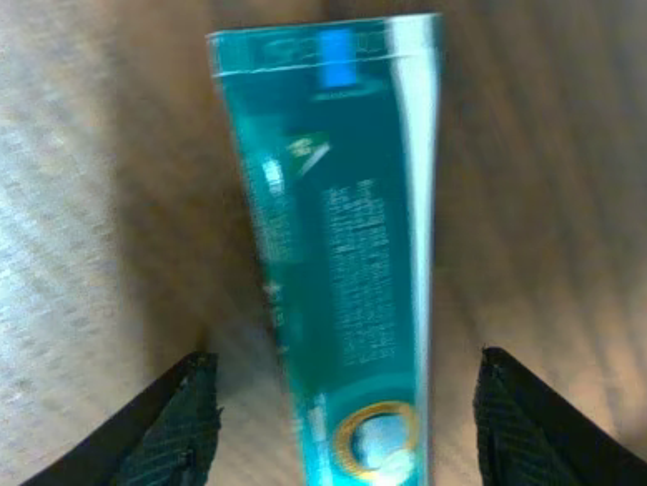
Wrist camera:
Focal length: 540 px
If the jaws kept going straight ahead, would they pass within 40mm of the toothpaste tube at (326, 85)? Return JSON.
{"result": false}
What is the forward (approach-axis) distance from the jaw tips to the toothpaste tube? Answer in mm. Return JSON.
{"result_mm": 8}
